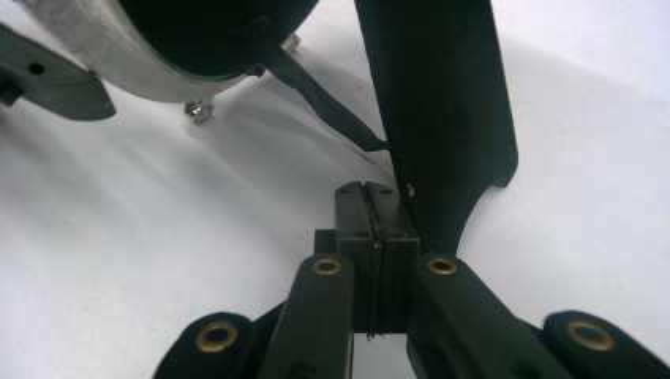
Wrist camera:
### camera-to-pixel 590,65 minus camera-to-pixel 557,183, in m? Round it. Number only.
0.04

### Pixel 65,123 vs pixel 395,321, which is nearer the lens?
pixel 395,321

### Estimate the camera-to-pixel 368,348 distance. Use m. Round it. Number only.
0.10

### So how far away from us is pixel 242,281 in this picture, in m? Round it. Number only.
0.11

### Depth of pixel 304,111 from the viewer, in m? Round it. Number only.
0.15

